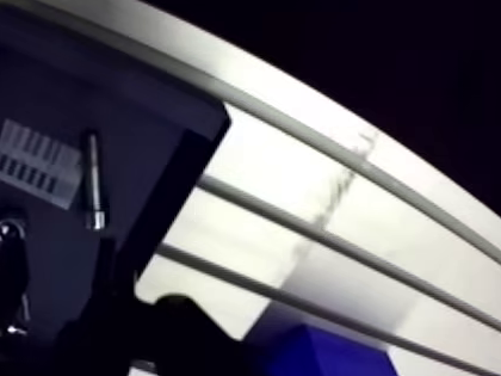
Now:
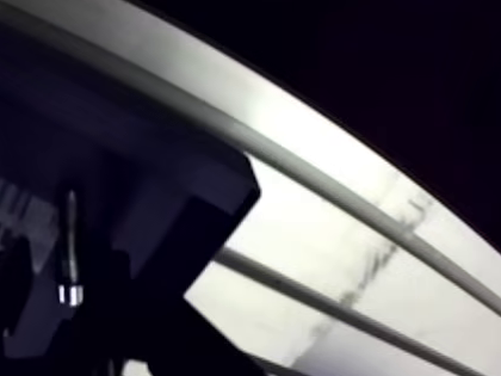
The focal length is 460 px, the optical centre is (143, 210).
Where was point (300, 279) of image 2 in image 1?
[277, 204]
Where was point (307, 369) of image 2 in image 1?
[295, 290]
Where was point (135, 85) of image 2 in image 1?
[136, 55]
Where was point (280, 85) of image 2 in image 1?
[243, 48]
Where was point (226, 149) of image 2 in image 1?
[205, 95]
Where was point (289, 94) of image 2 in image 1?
[250, 55]
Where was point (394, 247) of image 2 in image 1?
[352, 174]
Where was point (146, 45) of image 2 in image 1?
[142, 26]
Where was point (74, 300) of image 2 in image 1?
[98, 224]
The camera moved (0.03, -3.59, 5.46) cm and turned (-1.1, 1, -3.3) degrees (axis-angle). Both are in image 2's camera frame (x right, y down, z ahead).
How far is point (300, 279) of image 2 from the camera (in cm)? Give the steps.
Match in image 1: (277, 204)
Lens distortion: too large to triangulate
Depth ≈ 20.0 cm
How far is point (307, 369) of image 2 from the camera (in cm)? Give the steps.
Match in image 1: (295, 290)
Lens distortion: too large to triangulate
Depth ≈ 23.1 cm
